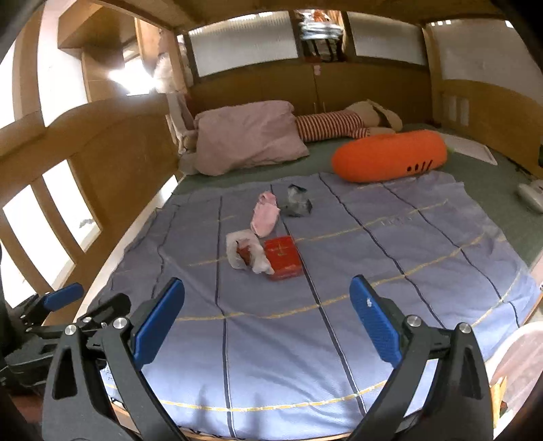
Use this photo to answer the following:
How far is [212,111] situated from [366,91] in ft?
3.485

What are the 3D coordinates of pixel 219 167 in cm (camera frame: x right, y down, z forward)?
(-21.0, -22.7, 84.9)

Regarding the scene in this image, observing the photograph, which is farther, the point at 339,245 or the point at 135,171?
the point at 135,171

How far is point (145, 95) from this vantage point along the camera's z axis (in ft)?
2.204

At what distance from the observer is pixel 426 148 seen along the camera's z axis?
1.680 ft

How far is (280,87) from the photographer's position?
1.169 meters

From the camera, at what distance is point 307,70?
1.101 meters

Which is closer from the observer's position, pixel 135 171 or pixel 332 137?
pixel 135 171

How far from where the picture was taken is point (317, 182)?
2.102 ft

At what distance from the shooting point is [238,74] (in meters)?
1.114

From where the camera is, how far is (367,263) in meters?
0.346

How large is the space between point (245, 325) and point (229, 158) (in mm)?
696

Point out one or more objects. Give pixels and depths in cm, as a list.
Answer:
- crumpled white wrapper (243,254): 36.9 cm
- red flat box (283,258): 37.5 cm
- orange carrot-shaped cushion (390,158): 51.7 cm

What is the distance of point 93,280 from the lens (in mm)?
380

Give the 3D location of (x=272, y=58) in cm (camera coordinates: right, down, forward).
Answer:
(2.0, -110.3, 111.2)

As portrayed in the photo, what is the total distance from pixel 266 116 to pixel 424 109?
136.4 cm

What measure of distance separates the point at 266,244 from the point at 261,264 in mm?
71
